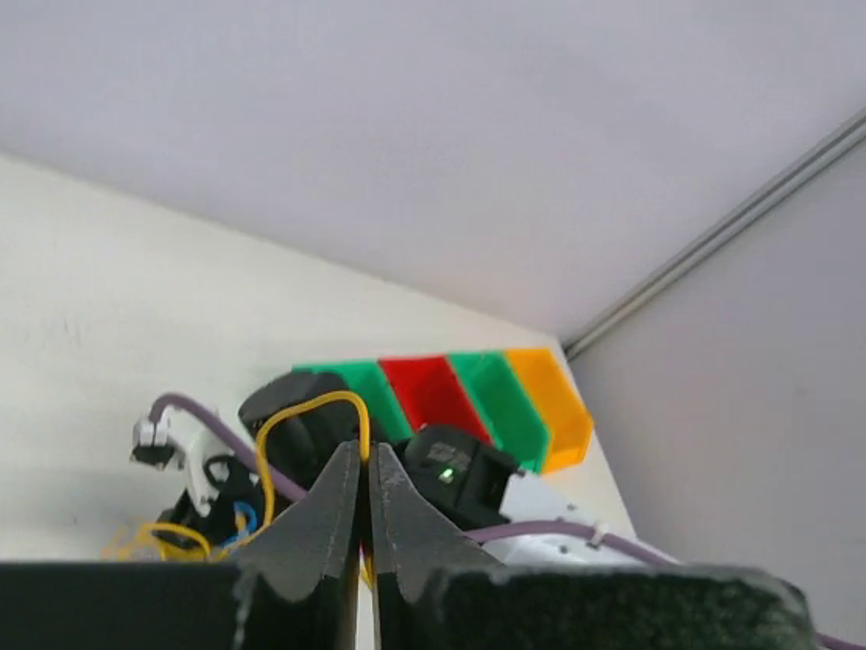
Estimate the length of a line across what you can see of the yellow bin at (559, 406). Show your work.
Physical span ≈ 17.9 cm
Edges: (537, 350), (573, 463)
Span in pixels = √((573 − 537)² + (463 − 350)²) = 119 px
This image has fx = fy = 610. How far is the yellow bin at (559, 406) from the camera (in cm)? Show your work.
Depth = focal length × physical span / span in pixels = 610 × 17.9 / 119 = 91.8 cm
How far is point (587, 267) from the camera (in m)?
1.006
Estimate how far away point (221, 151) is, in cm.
72.0
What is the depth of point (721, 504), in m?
0.904
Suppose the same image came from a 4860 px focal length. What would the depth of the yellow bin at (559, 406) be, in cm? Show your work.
Depth = focal length × physical span / span in pixels = 4860 × 17.9 / 119 = 731.0 cm
